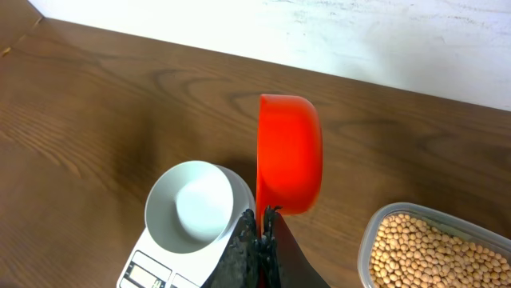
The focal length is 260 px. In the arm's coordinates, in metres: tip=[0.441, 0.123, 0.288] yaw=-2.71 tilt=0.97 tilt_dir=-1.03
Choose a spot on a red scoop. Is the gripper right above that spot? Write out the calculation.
Red scoop: pixel (289, 152)
Going straight down, the gripper lands at: (289, 280)
Gap right in the image ≈ 0.016 m
Gap up in the image ≈ 0.031 m
Image right, in the arm's axes = (cos(yaw), sin(yaw)) = (cos(-2.71), sin(-2.71)) = (-0.908, -0.418)
Image up, in the arm's axes = (-sin(yaw), cos(yaw)) = (0.418, -0.908)
Move = gap right × image right + gap up × image up = 0.016 × (-0.908, -0.418) + 0.031 × (0.418, -0.908) = (-0.002, -0.035) m
Goal = tip + move = (0.441, 0.123) + (-0.002, -0.035) = (0.439, 0.088) m
Distance to move = √((-0.002)² + (-0.035)²) = 0.035 m
Lined up (within 0.02 m)? 0.035 ≥ 0.02, so no
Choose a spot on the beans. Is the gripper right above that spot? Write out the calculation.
Beans: pixel (436, 252)
Going straight down, the gripper lands at: (289, 280)
Gap right in the image ≈ 0.165 m
Gap up in the image ≈ 0.023 m
Image right, in the arm's axes = (cos(yaw), sin(yaw)) = (cos(-2.71), sin(-2.71)) = (-0.908, -0.418)
Image up, in the arm's axes = (-sin(yaw), cos(yaw)) = (0.418, -0.908)
Move = gap right × image right + gap up × image up = 0.165 × (-0.908, -0.418) + 0.023 × (0.418, -0.908) = (-0.140, -0.090) m
Goal = tip + move = (0.441, 0.123) + (-0.140, -0.090) = (0.301, 0.033) m
Distance to move = √((-0.140)² + (-0.090)²) = 0.166 m
Lined up (within 0.02 m)? 0.166 ≥ 0.02, so no
